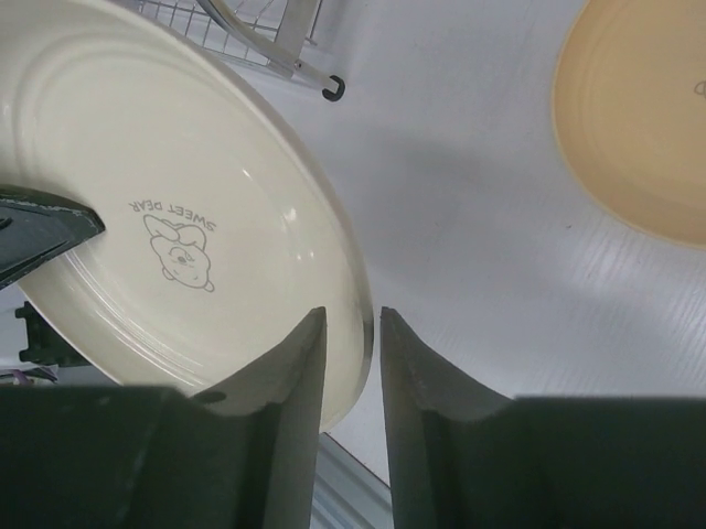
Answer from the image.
Is your hand currently to the right of the dish rack at pixel [254, 33]?
A. Yes
B. No
-> A.
With fingertips that can travel 500 millimeters in a straight line, would the gripper manage to reach the pale yellow plate at pixel [631, 71]?
A. No
B. Yes
-> B.
